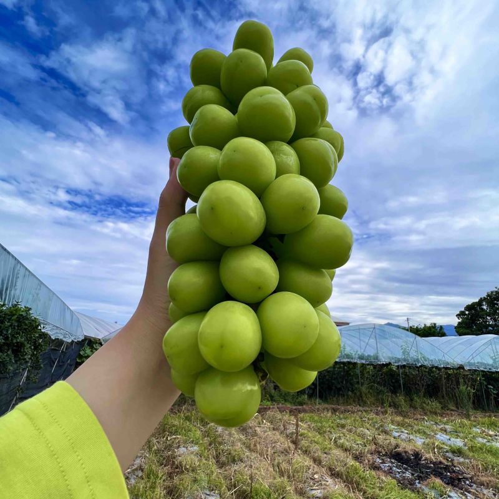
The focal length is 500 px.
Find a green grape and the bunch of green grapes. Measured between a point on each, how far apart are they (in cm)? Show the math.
Green grape: at (231, 213), depth ≈ 22.8 cm
Bunch of green grapes: at (253, 229), depth ≈ 23.5 cm
Offset across the image ≈ 1.3 cm
Depth offset = 23.5 - 22.8 = 0.7 cm
Distance = √(offset across the image² + depth offset²) = √(1.3² + 0.7²) = 1.5 cm
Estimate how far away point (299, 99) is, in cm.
27.9
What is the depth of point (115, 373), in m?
0.286
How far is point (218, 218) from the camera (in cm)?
22.8
